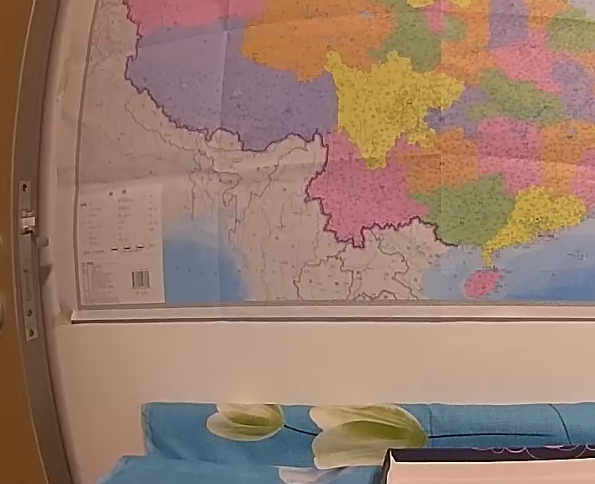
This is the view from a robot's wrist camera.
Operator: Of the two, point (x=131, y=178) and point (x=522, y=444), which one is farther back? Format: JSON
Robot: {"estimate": "point (x=131, y=178)"}
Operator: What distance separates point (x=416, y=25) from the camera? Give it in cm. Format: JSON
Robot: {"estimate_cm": 52.2}
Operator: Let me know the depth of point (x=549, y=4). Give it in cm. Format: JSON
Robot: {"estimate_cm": 48.8}
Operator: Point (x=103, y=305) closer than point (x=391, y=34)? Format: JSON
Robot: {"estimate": false}
